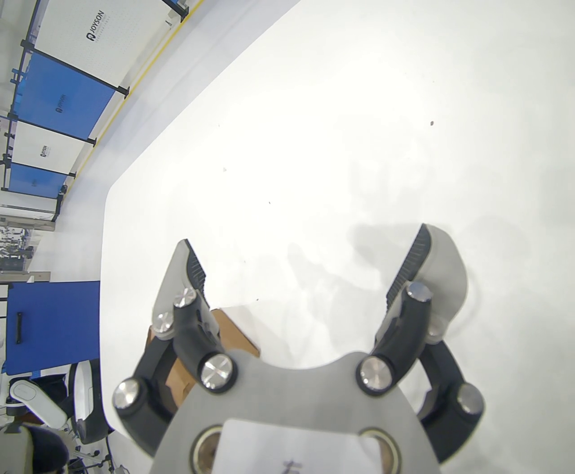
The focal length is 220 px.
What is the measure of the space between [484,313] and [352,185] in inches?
5.22

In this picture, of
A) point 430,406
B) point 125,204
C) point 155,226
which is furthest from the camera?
point 125,204

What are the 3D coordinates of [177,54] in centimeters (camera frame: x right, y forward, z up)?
(-126.8, 219.0, 190.2)

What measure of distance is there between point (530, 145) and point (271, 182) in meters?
0.217

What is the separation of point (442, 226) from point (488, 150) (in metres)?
0.061

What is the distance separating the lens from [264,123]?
0.904 feet

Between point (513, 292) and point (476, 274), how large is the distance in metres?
0.021

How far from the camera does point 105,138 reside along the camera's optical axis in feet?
10.302

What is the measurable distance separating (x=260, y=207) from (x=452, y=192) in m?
0.184

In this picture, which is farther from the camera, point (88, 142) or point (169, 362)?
point (88, 142)

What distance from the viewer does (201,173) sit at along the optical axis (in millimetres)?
339

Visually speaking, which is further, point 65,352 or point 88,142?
point 88,142

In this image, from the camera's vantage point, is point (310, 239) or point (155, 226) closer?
point (310, 239)

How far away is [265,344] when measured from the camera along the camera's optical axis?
227mm

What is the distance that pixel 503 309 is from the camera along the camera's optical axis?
0.132 metres

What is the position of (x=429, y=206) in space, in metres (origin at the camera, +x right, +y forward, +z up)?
(0.102, 0.163, 0.018)

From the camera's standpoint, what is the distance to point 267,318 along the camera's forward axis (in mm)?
230

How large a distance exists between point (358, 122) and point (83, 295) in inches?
57.28

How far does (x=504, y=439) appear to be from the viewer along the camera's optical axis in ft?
0.394

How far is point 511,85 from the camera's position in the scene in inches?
5.63

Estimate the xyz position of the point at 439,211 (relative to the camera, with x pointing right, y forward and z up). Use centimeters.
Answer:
(10.6, 15.9, 1.4)

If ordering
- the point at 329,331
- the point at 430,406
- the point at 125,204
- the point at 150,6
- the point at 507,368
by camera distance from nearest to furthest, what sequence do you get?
the point at 430,406 < the point at 507,368 < the point at 329,331 < the point at 125,204 < the point at 150,6

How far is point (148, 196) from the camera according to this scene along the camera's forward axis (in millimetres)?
439
